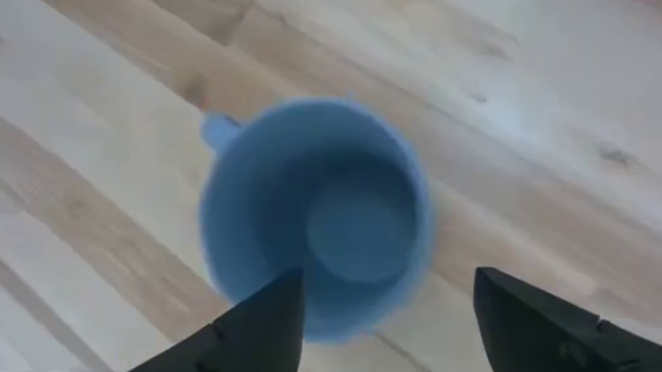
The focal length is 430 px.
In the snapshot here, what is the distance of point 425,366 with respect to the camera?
22.6 centimetres

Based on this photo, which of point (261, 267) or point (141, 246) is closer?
point (261, 267)

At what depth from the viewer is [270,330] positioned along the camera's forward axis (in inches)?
2.93

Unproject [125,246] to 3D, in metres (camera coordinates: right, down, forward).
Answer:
(-0.139, 0.041, 0.295)

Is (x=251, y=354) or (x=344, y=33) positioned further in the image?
(x=344, y=33)

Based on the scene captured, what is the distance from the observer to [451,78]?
24.2 centimetres

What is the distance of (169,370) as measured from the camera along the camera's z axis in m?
0.058

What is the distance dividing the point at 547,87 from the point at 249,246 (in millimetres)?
174

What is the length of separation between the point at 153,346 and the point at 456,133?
233mm

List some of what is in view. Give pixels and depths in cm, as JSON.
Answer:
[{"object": "slate grey-blue mug", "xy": [314, 214], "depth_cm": 24.9}]

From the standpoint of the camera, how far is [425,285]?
231 mm

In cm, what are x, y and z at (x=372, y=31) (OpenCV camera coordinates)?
(2.5, -9.2, 26.0)

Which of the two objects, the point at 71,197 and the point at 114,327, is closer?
the point at 114,327

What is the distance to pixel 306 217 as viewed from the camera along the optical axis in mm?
246

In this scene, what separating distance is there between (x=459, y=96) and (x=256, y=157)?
0.413 feet

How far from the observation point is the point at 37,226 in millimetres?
322

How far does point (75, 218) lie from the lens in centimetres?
31.2

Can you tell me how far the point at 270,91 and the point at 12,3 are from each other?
244 mm
